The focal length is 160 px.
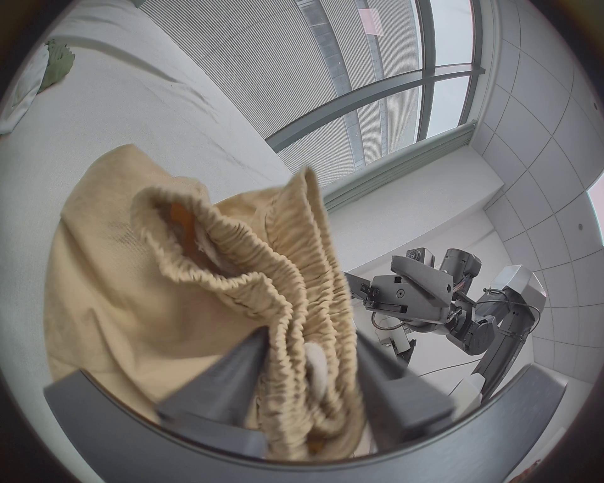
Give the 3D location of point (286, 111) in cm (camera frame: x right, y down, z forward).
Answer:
(-10.9, -96.2, 100.4)

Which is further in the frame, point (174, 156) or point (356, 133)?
point (356, 133)

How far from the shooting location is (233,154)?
0.43 m

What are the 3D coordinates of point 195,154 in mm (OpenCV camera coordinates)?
(-212, -176, 269)

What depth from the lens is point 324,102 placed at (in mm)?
1015

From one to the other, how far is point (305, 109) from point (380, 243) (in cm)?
150.1

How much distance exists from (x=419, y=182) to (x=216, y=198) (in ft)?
7.25

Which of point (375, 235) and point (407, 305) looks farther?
point (375, 235)

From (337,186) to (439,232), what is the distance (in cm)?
152.5

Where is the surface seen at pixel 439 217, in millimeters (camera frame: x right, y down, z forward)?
(1613, -282, 1536)

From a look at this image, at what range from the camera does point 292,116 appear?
1.06 meters

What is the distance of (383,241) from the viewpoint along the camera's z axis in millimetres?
1716

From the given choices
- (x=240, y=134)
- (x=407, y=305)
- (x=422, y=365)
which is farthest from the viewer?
(x=422, y=365)

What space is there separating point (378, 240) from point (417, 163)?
1.09 metres

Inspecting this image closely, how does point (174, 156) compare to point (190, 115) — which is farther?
point (190, 115)

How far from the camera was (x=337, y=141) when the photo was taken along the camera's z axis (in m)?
1.25

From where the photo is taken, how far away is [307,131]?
43.07 inches

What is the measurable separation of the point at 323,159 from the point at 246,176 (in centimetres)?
114.5

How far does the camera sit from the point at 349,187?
5.499 ft

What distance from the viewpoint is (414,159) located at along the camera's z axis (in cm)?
153.4

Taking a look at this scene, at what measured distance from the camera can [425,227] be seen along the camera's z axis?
5.178 ft

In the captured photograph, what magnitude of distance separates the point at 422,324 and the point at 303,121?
1371mm

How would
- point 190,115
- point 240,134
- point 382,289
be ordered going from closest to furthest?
1. point 382,289
2. point 190,115
3. point 240,134
